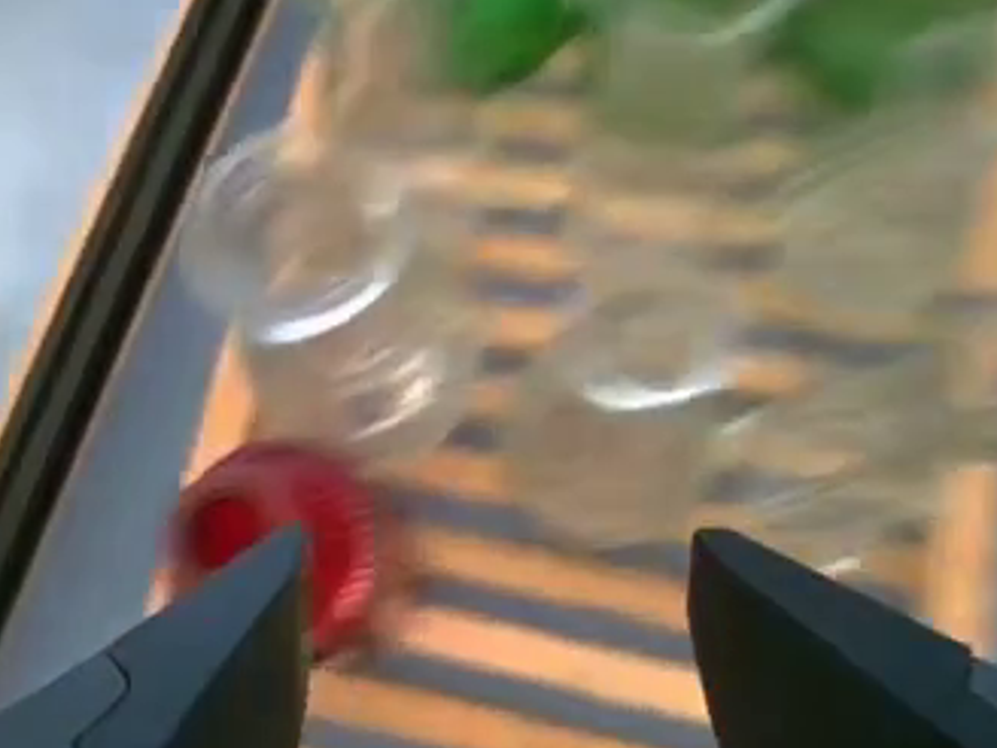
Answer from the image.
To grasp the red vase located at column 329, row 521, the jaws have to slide left.
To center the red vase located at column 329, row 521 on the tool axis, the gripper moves 3 cm to the left and 8 cm down.
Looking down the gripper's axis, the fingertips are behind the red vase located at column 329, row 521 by 16 cm.
